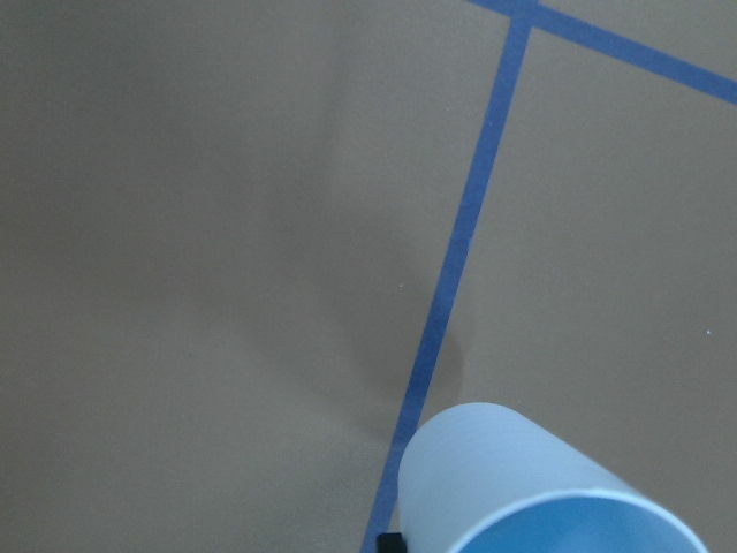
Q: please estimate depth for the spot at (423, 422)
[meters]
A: 0.253 m
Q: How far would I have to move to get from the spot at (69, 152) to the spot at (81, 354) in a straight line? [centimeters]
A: 7.8 cm
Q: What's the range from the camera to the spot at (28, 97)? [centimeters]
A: 20.4 cm
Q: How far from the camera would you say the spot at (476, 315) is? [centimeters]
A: 25.3 cm
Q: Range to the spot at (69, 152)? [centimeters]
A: 21.0 cm
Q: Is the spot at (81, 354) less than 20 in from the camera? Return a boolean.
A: true
